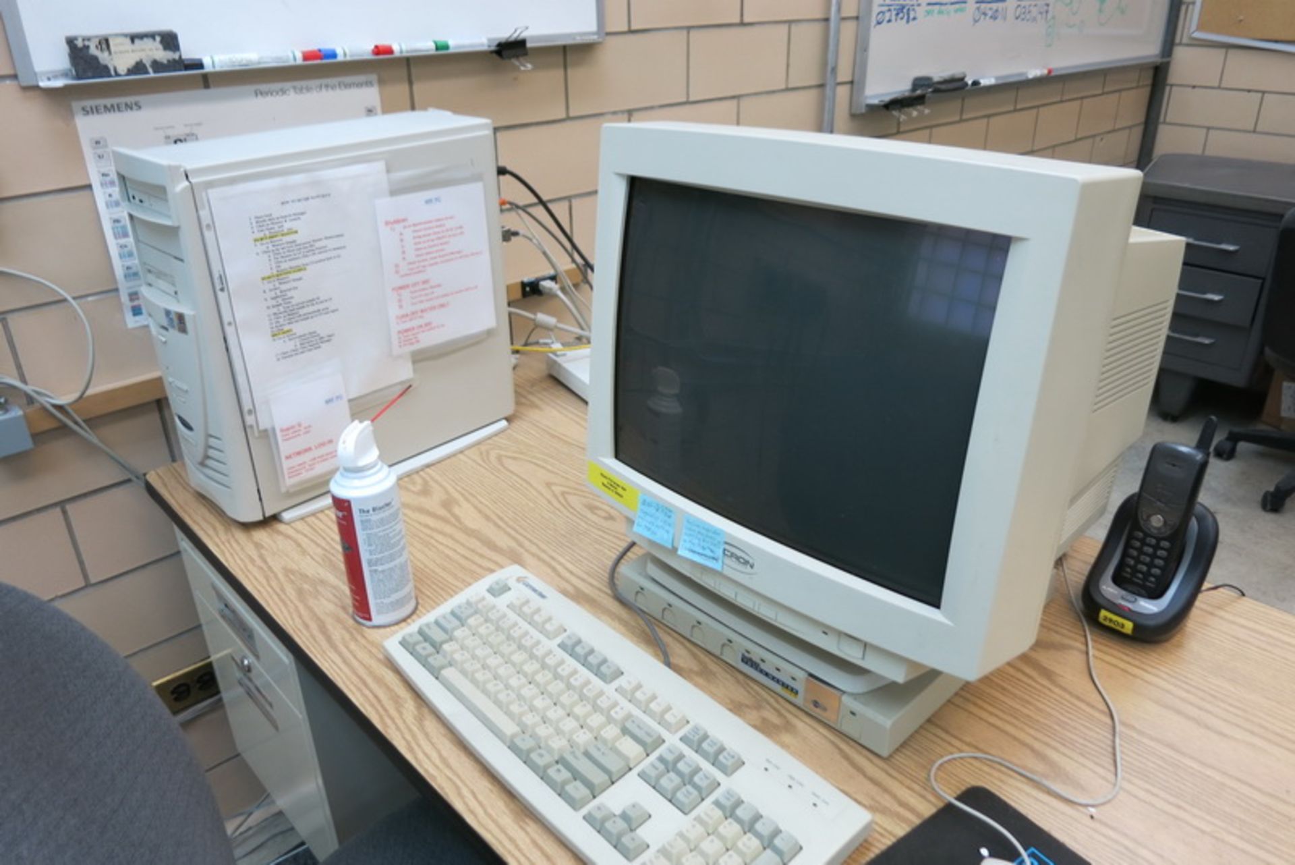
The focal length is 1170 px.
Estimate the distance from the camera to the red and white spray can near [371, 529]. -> 1.124 metres
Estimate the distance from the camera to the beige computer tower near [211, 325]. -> 1.228 metres
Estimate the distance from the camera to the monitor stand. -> 1.074 metres
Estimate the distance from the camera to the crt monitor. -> 0.975 metres
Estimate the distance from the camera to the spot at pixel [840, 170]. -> 0.934 metres
